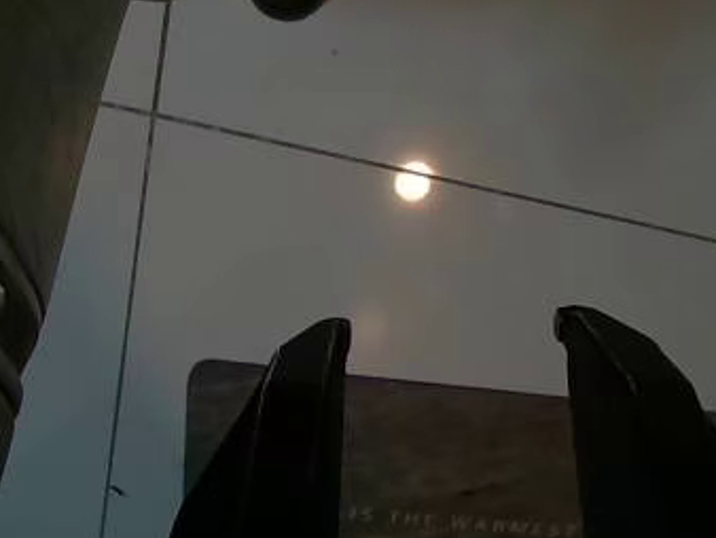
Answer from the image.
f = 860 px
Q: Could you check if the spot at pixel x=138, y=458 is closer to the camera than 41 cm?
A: no
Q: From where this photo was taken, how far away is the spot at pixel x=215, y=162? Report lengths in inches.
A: 25.2 in
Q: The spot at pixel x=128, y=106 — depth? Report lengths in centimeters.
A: 62.7 cm
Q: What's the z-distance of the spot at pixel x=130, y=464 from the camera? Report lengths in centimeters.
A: 80.5 cm
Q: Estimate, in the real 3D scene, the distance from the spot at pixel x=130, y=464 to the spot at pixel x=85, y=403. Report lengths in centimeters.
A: 7.3 cm
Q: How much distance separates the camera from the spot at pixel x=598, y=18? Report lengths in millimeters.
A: 568 mm
